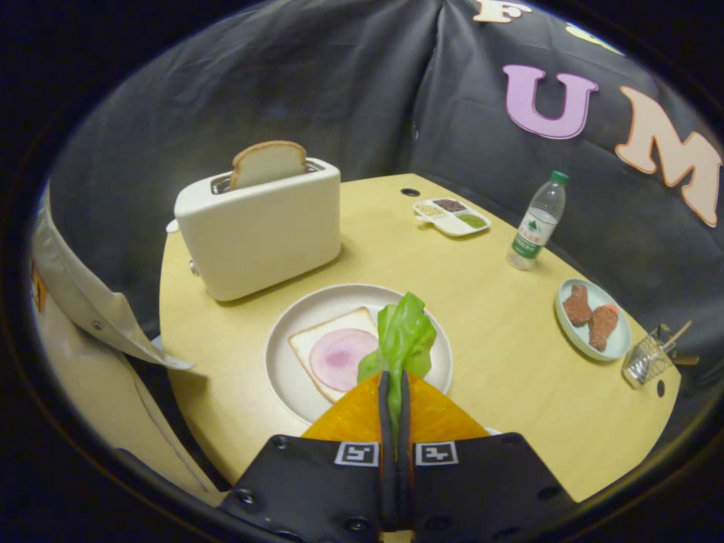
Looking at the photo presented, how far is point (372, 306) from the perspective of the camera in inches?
12.52

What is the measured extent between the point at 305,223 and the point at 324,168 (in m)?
0.09

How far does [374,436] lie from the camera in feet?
0.25

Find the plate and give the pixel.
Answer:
(286, 369)

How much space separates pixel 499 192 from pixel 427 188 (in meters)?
0.23

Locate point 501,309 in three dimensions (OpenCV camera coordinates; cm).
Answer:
(21.5, 6.8, 33.7)

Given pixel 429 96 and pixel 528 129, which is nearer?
pixel 528 129

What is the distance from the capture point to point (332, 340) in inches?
10.29

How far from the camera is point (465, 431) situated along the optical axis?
70 mm

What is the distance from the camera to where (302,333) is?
10.51 inches

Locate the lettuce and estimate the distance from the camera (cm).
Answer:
(402, 338), 14.8 cm

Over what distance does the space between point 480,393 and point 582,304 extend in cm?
29.4

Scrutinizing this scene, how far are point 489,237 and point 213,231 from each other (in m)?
0.52

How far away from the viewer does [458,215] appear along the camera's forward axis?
1.749 feet

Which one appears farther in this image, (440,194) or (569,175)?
(440,194)

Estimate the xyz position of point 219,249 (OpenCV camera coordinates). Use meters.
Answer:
(-0.169, -0.031, 0.257)

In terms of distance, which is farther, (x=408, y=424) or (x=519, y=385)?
(x=519, y=385)

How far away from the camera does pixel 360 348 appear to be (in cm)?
25.5

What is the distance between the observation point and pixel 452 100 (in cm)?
59.8

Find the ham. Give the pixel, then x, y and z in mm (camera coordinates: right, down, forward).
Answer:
[341,357], at (-24, 103, 246)
